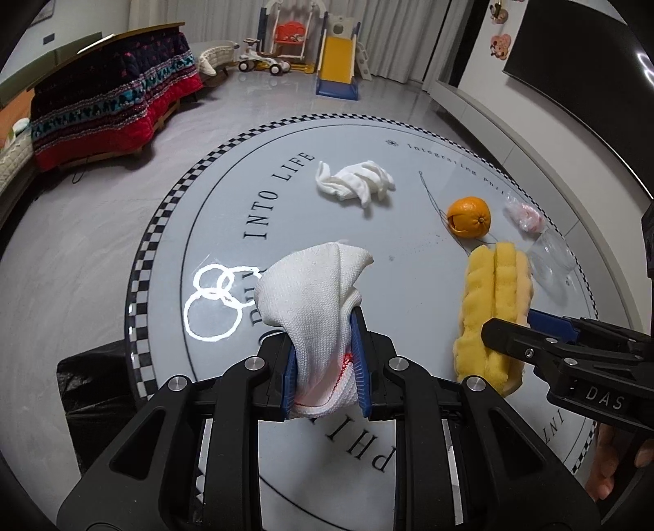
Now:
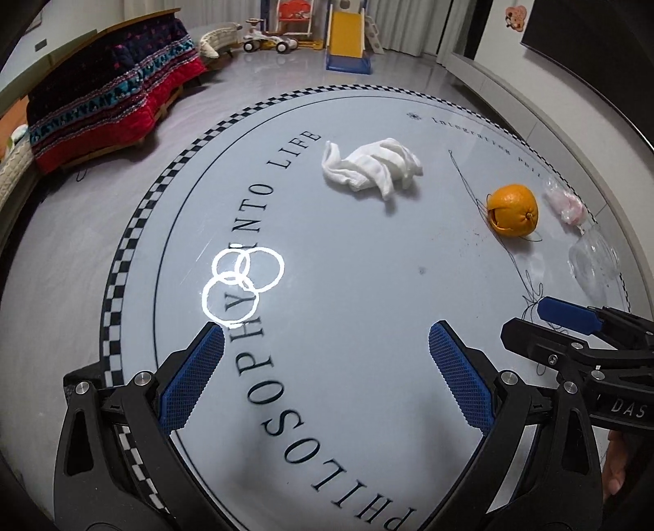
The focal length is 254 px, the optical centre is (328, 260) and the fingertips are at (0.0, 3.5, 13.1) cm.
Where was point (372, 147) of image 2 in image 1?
[355, 167]
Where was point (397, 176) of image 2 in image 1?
[374, 190]
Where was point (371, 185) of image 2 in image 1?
[354, 196]
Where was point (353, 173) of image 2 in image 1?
[340, 186]
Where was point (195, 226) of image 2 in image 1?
[214, 222]
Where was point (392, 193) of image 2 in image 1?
[369, 203]
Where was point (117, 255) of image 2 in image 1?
[138, 255]
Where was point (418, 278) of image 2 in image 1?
[388, 264]
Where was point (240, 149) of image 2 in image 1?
[249, 163]
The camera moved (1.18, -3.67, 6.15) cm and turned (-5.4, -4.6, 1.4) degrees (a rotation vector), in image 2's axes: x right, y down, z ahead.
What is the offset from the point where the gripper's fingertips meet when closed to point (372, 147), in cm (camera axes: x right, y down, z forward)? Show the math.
Same point in image 1: (355, 167)
Lens distortion: too large to triangulate
Estimated depth ≈ 23.8 cm
Right of the camera ≈ 4.5 cm
Down from the camera ≈ -11.5 cm
Offset = (right, down, depth) - fingertips = (4.5, -11.5, 23.8) - (0.0, 3.5, 13.1) = (4.5, -15.0, 10.7) cm
Between the fingers? no
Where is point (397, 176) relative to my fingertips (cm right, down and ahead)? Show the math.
Same point in image 1: (374, 190)
Lens distortion: too large to triangulate
Estimated depth ≈ 22.8 cm
Right of the camera ≈ 6.6 cm
Down from the camera ≈ -8.1 cm
Offset = (right, down, depth) - fingertips = (6.6, -8.1, 22.8) - (0.0, 3.5, 13.1) = (6.6, -11.6, 9.7) cm
Between the fingers? no
